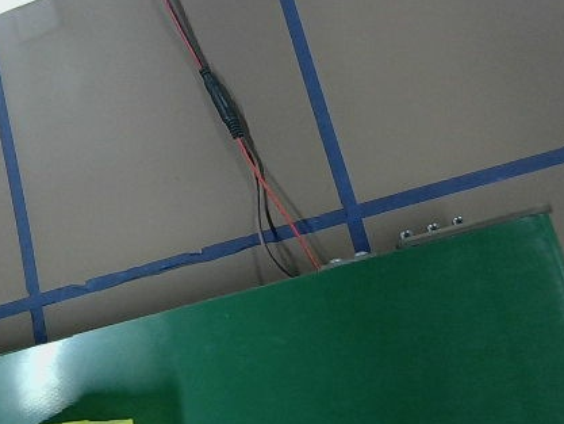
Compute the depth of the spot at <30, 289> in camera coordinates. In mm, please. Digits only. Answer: 449
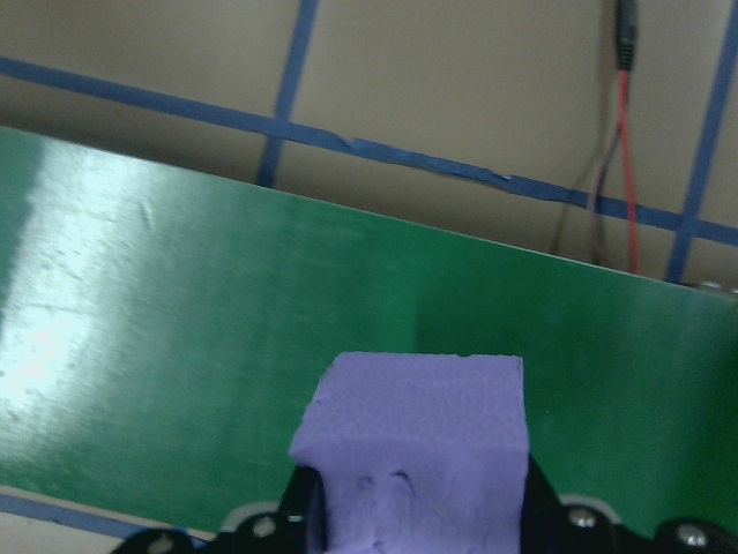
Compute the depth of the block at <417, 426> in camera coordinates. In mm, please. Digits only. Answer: 137
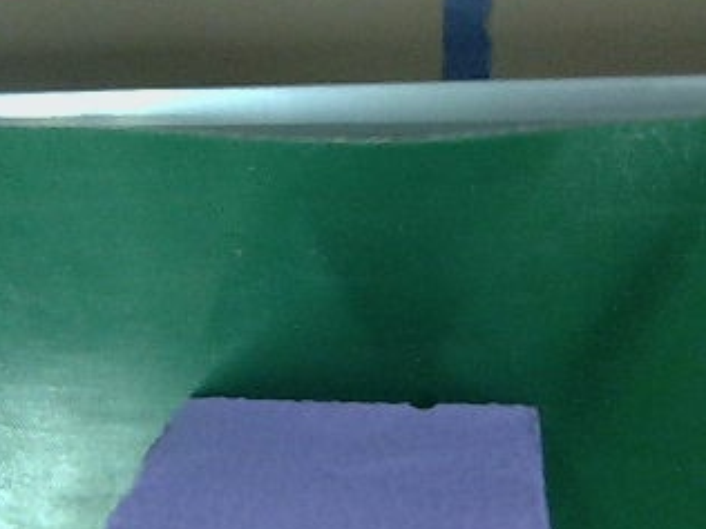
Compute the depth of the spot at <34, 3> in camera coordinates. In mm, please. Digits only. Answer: 238
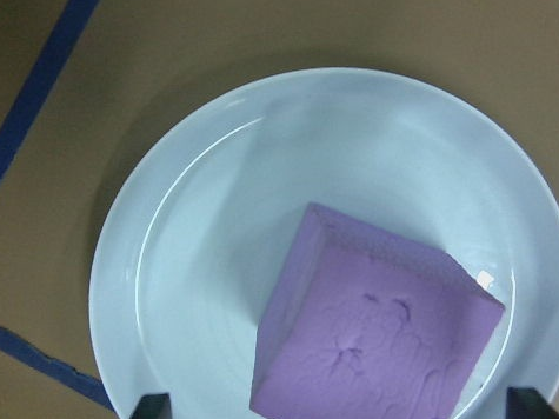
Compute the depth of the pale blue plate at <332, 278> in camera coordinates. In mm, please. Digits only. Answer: 165
